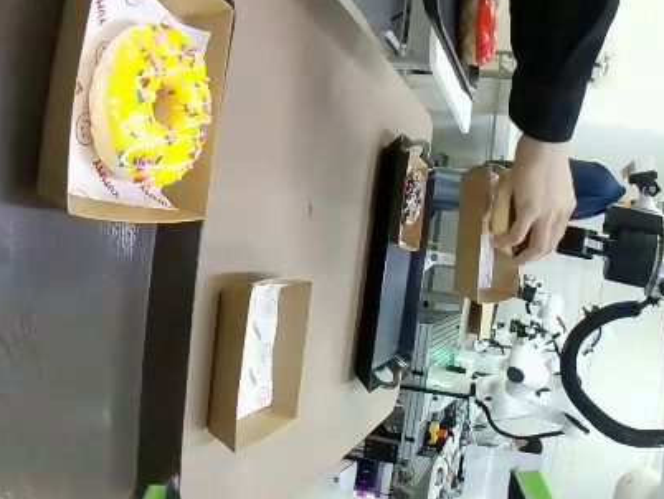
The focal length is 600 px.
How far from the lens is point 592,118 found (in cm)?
437.2

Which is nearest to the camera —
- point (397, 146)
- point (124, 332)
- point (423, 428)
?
point (124, 332)

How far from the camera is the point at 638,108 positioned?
164.51 inches

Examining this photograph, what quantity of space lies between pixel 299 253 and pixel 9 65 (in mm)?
403

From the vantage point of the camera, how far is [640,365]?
3.857 m

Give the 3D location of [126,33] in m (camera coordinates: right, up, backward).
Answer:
(-0.112, 0.118, -0.298)

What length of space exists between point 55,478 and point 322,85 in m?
0.465

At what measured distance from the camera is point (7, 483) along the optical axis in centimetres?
27.1

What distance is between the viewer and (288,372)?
0.589 meters

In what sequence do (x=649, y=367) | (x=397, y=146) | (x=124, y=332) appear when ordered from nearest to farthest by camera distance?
(x=124, y=332) → (x=397, y=146) → (x=649, y=367)

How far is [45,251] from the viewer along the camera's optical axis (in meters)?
0.293

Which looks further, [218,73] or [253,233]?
[253,233]

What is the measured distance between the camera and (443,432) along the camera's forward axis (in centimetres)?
281.1

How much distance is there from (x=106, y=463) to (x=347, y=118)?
1.591 feet

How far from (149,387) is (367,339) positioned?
0.503 metres

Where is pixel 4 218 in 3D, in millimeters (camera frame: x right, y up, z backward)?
(-161, 17, -264)

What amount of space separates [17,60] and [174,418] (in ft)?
0.830

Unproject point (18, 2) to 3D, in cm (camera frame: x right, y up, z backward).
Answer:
(-15.5, 12.4, -25.0)

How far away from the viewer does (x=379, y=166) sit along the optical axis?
0.846m

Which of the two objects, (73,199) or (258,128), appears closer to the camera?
(73,199)

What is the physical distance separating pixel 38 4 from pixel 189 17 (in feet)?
0.387

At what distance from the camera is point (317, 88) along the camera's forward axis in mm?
612
